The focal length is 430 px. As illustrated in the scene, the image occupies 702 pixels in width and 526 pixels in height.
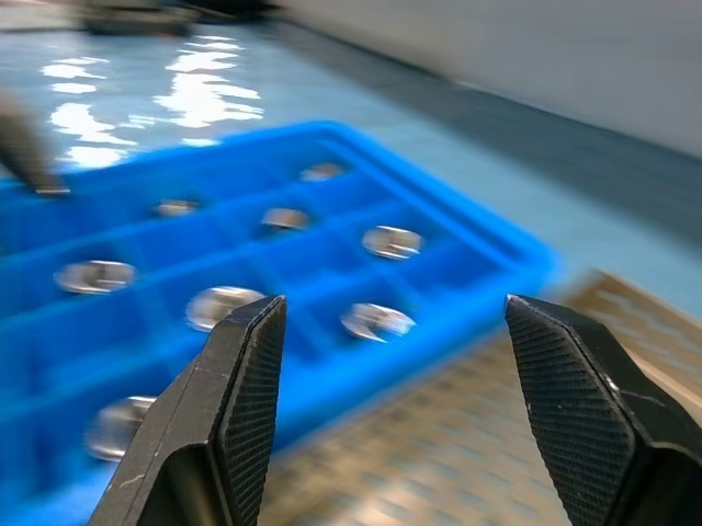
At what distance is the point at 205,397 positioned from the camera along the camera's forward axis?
66 millimetres

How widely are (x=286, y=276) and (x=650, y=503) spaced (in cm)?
20.6

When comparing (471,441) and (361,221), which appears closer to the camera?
(471,441)

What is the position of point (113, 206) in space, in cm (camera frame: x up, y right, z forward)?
(3.6, -14.7, 27.5)

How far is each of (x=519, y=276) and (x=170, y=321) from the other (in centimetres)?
17.2

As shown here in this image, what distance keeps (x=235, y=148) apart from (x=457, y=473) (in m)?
0.247

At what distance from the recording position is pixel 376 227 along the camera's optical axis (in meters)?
0.271

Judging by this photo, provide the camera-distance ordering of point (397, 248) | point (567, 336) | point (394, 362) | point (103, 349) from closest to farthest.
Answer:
point (567, 336), point (394, 362), point (103, 349), point (397, 248)

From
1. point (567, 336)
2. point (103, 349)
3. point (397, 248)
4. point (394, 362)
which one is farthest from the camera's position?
point (397, 248)

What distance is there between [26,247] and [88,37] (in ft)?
2.691

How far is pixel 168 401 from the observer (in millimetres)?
67

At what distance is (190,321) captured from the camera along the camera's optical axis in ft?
0.716

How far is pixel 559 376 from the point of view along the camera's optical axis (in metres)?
0.079

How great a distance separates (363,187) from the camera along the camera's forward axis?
0.318 meters

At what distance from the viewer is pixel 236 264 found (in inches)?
9.14

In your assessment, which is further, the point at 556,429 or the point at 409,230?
the point at 409,230

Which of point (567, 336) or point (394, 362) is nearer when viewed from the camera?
point (567, 336)

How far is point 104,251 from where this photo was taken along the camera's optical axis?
0.762 feet

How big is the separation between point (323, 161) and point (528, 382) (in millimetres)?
281

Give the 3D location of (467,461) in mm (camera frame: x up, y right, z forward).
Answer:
(-88, 55, 188)

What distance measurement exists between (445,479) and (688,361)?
5.83 inches

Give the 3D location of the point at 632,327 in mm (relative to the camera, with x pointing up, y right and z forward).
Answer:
(-37, 163, 239)

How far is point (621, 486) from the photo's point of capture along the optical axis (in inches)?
2.45
